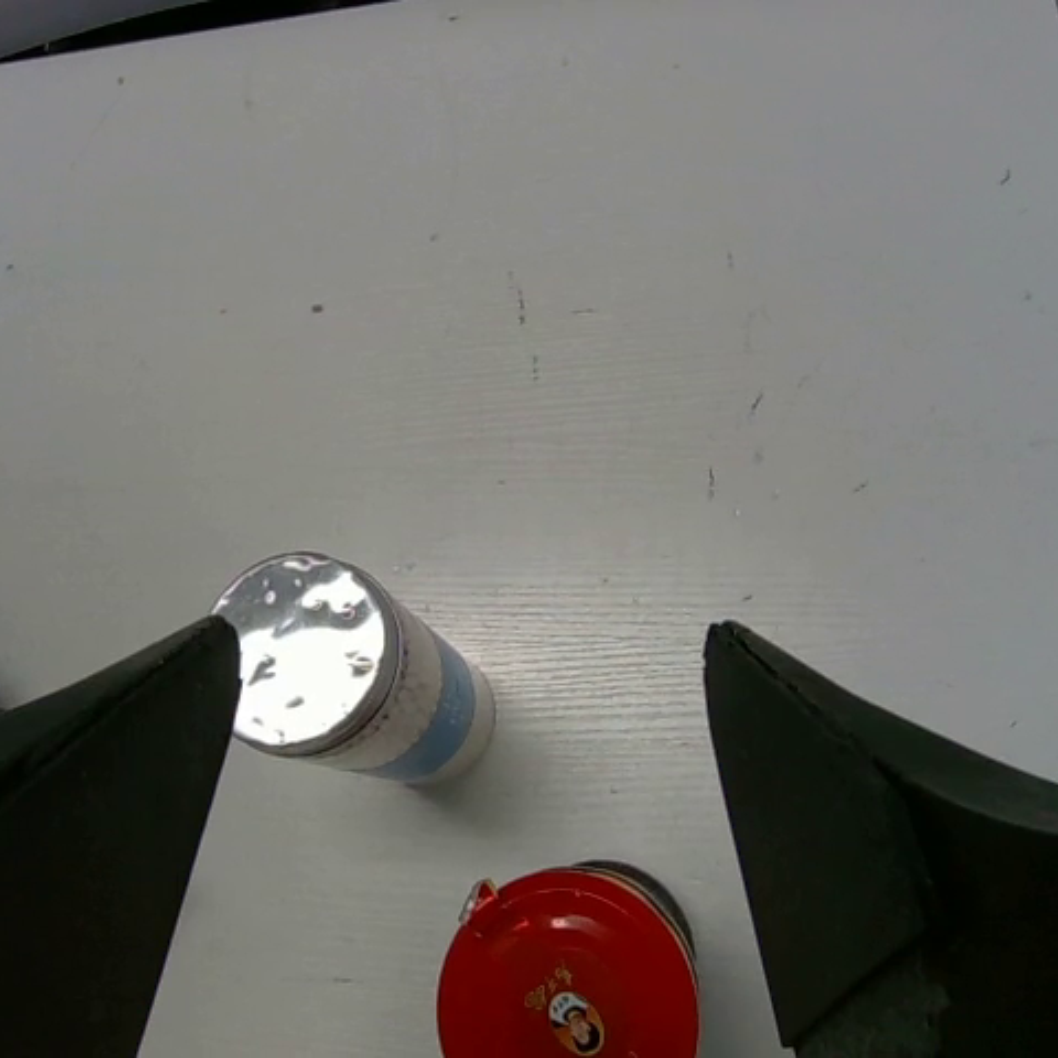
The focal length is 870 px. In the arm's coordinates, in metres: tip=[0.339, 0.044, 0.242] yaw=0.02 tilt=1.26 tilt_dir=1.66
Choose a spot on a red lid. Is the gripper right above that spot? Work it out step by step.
Red lid: at (563, 964)
Where the gripper would land: (601, 775)
Offset right in the picture: about 0.002 m
Offset up in the picture: about -0.059 m
Picture right, in the arm's axes = (cos(yaw), sin(yaw)) = (cos(0.02), sin(0.02)) = (1.000, 0.020)
Picture up, in the arm's axes = (-sin(yaw), cos(yaw)) = (-0.020, 1.000)
Move = offset right * picture right + offset up * picture up = 0.002 * (1.000, 0.020) + (-0.059) * (-0.020, 1.000) = (0.003, -0.059) m
Target = tip + move = (0.339, 0.044) + (0.003, -0.059) = (0.342, -0.015) m
Length of the move = sqrt(0.003^2 + (-0.059)^2) = 0.059 m
Lined up (within 0.02 m)? 0.059 >= 0.02, so no
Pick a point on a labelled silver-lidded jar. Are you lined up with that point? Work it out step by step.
Labelled silver-lidded jar: at (353, 688)
Where the gripper would land: (601, 775)
Offset right in the picture: about -0.053 m
Offset up in the picture: about 0.009 m
Picture right, in the arm's axes = (cos(yaw), sin(yaw)) = (cos(0.02), sin(0.02)) = (1.000, 0.020)
Picture up, in the arm's axes = (-sin(yaw), cos(yaw)) = (-0.020, 1.000)
Move = offset right * picture right + offset up * picture up = -0.053 * (1.000, 0.020) + 0.009 * (-0.020, 1.000) = (-0.053, 0.008) m
Target = tip + move = (0.339, 0.044) + (-0.053, 0.008) = (0.286, 0.052) m
Length of the move = sqrt((-0.053)^2 + 0.008^2) = 0.054 m
Lined up (within 0.02 m)? 0.054 >= 0.02, so no
